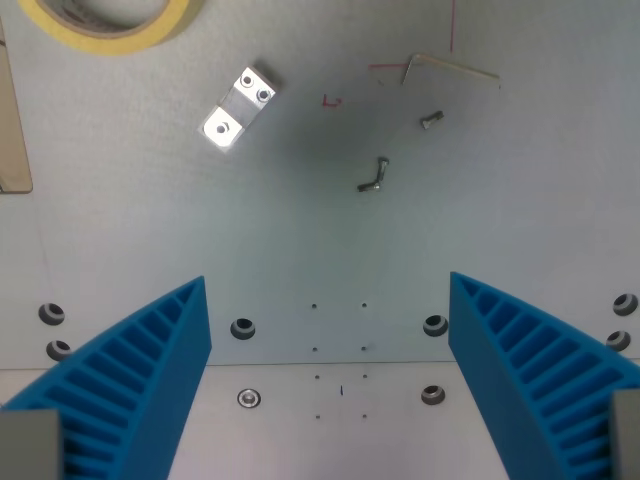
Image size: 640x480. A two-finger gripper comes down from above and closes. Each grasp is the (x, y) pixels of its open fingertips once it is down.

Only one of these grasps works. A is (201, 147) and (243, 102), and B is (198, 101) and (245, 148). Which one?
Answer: B

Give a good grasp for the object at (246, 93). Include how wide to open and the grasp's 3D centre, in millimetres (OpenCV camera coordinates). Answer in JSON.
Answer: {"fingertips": [[210, 81], [267, 129]], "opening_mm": 44, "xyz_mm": [-50, -91, 374]}

